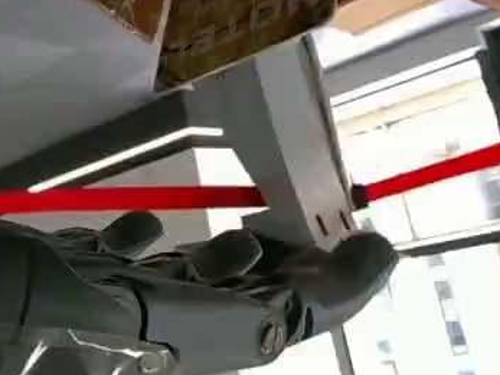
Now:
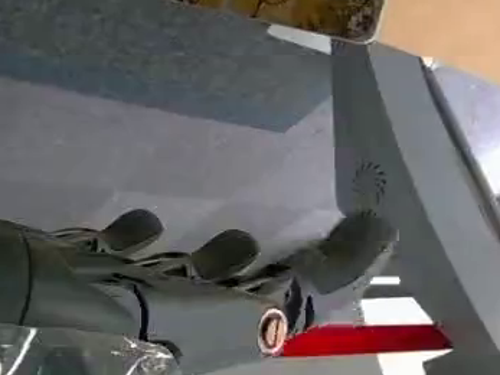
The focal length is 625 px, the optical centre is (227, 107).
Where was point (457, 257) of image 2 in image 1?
[283, 133]
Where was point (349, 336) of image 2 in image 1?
[183, 194]
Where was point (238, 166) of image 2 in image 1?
[94, 17]
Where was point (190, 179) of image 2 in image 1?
[44, 24]
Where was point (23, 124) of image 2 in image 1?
out of view
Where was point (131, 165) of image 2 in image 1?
out of view
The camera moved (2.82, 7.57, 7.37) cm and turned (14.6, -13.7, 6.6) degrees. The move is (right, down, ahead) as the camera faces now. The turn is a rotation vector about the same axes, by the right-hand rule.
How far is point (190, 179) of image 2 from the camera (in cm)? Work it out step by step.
Match in image 1: (44, 24)
Lens distortion: small
Corrected for the turn = (44, 24) rotated by (-14.6, 13.7, -6.6) degrees = (200, 197)
Parallax in y = 197 - 179 = 18 px
Pixels from centre = 197 - 107 = 90 px
Depth = (focal length × move down - pixels from centre × move ahead) / parallax = (625 × 7.57 - 90 × 7.37) / 18 = (4731.25 - 663.3) / 18 = 4067.95 / 18 = 226.0 cm
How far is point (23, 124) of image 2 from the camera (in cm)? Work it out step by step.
Match in image 1: out of view, so can't triangulate
Depth by eye ≈ 174.8 cm
